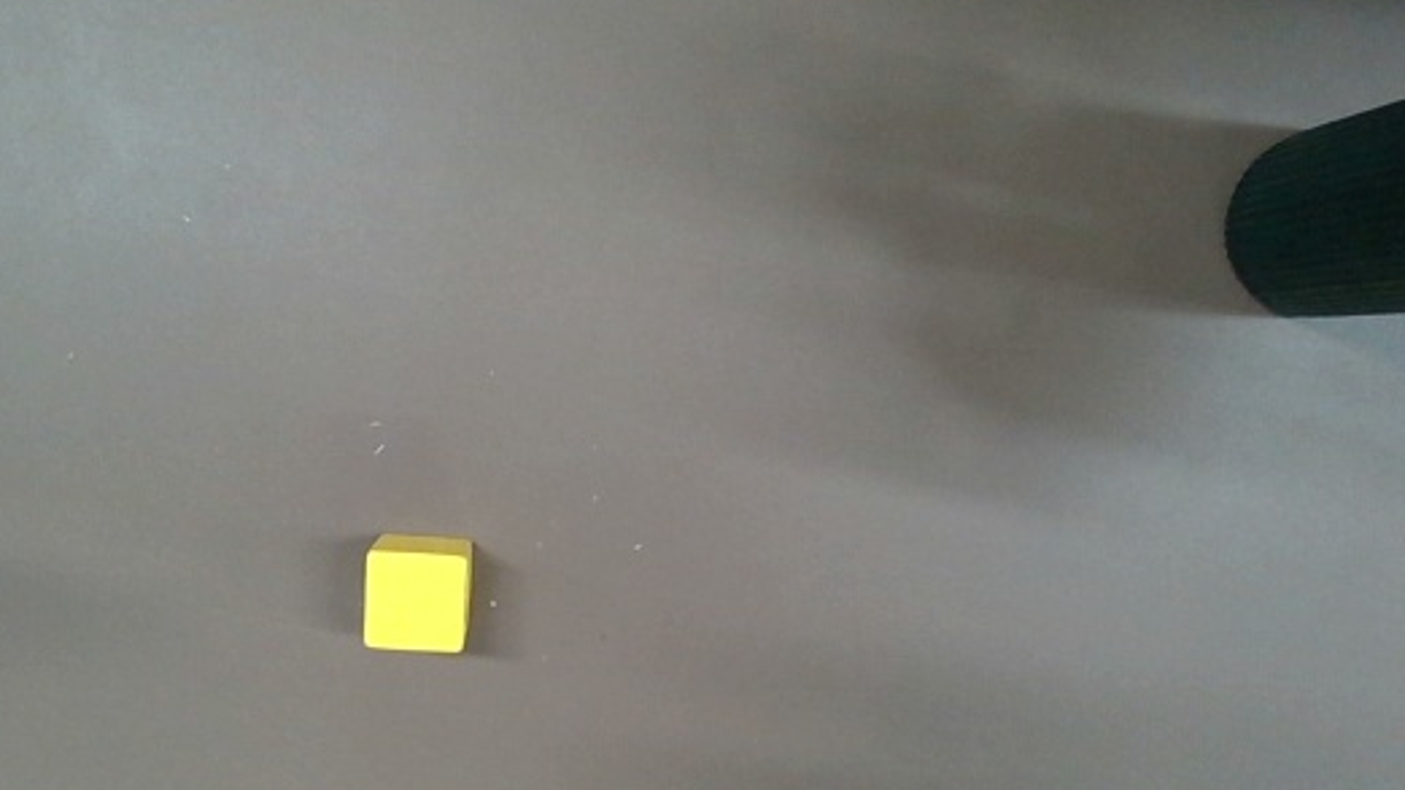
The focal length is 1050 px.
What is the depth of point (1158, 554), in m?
0.560
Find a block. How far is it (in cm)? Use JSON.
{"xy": [416, 597], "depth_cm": 51.4}
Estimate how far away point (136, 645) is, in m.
0.570
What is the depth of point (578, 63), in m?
0.529
